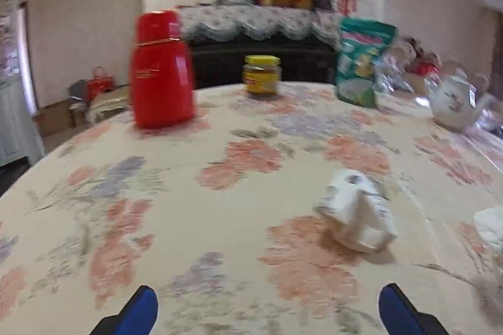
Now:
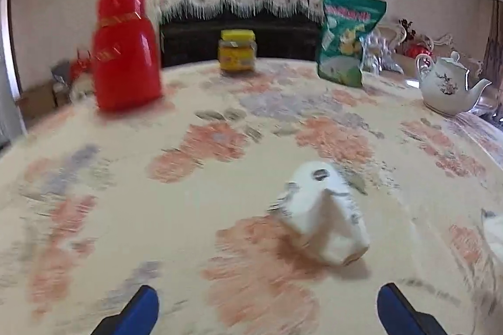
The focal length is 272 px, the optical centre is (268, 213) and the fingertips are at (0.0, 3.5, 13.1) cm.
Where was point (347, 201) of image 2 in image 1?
[377, 199]
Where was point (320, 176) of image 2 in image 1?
[353, 180]
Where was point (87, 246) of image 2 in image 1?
[147, 241]
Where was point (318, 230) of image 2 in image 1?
[356, 223]
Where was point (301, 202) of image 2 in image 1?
[341, 200]
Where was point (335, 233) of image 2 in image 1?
[368, 226]
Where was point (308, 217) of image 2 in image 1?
[347, 212]
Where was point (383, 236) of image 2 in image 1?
[404, 232]
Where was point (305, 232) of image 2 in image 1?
[346, 224]
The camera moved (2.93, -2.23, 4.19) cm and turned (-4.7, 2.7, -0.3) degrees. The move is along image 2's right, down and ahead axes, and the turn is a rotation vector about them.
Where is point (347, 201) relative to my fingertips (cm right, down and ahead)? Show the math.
Match in image 1: (377, 199)
Lens distortion: small
Without the rotation = (377, 199) rotated by (4.7, -2.7, 0.3) degrees = (363, 177)
Parallax in y = 177 - 201 = -24 px
Pixels from centre = 177 - 213 = -36 px
Depth = (focal length · move down - pixels from centre · move ahead) / parallax = (272 · (-2.23) - (-36) · 4.19) / (-24) = (-606.56 - (-150.84)) / (-24) = -455.72 / (-24) = 19.0 cm
Right of the camera ≈ 5.7 cm
Down from the camera ≈ -0.9 cm
Offset = (right, down, depth) - fingertips = (5.7, -0.9, 19.0) - (0.0, 3.5, 13.1) = (5.7, -4.4, 5.9) cm
Between the fingers? no
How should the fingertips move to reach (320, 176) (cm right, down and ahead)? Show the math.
Match in image 1: (353, 180)
Lens distortion: too large to triangulate
Depth ≈ 20.7 cm
Right of the camera = (x - centre x) · depth / focal length = (320 - 268) · 20.7 / 272 = 4.0 cm
Down from the camera = (y - centre y) · depth / focal length = (176 - 213) · 20.7 / 272 = -2.8 cm
Offset = (right, down, depth) - fingertips = (4.0, -2.8, 20.7) - (0.0, 3.5, 13.1) = (4.0, -6.3, 7.6) cm
Between the fingers? no
